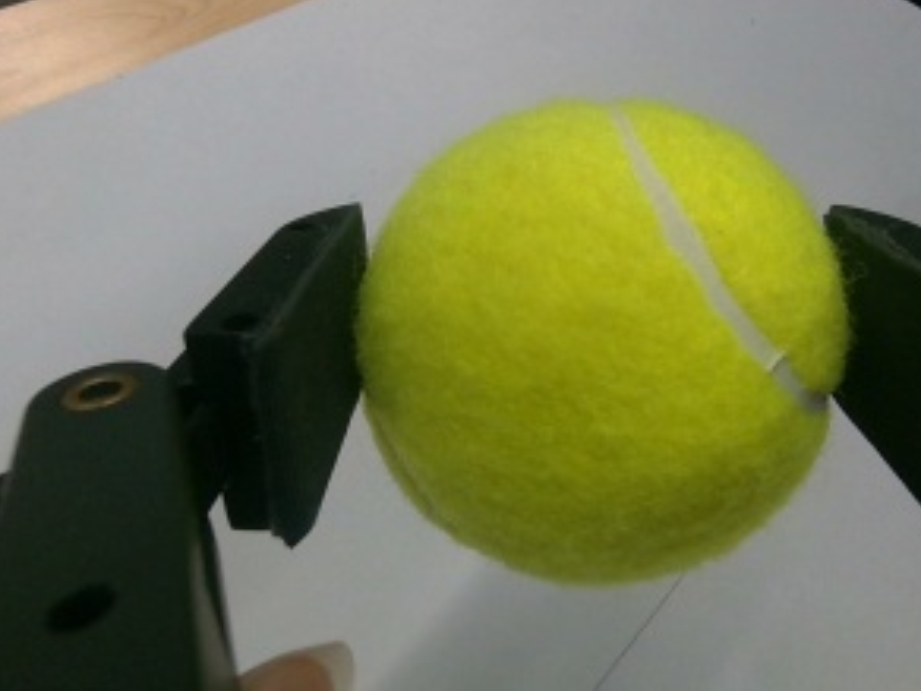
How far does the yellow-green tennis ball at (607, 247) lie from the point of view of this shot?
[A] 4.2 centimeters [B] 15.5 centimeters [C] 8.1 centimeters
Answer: C
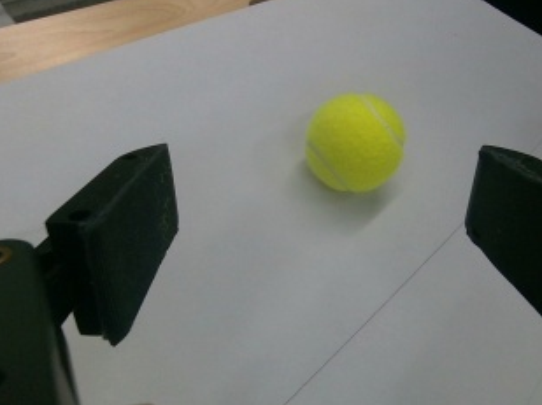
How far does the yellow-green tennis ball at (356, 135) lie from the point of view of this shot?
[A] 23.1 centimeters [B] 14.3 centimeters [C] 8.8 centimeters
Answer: A
